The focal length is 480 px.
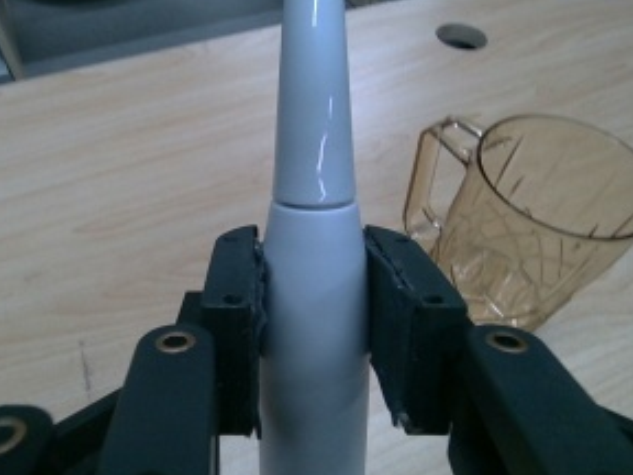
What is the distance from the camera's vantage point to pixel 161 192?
31.7cm

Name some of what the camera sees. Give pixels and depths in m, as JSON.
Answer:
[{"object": "mug", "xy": [541, 225], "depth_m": 0.196}, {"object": "toothbrush", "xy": [313, 262], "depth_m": 0.090}]

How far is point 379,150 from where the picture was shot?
0.365m

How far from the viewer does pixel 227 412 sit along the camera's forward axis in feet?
0.252

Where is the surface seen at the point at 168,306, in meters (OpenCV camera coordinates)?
(-0.085, 0.040, 0.266)

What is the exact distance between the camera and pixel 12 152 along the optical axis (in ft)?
1.061

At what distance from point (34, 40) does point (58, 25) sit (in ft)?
0.332

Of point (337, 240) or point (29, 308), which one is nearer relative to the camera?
point (337, 240)

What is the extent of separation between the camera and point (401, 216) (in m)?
0.327

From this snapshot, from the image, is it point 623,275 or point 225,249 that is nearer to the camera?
point 225,249

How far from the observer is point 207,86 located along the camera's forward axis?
15.42 inches

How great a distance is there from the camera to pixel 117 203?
307 mm

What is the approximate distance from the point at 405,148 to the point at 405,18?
19.5 cm

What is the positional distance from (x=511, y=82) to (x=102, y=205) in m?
0.357

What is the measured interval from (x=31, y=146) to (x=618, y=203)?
365 millimetres

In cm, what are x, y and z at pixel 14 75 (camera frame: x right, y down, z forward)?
(-80.7, -43.4, 118.0)

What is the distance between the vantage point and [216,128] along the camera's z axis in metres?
0.361

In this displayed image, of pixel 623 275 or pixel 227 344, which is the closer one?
pixel 227 344
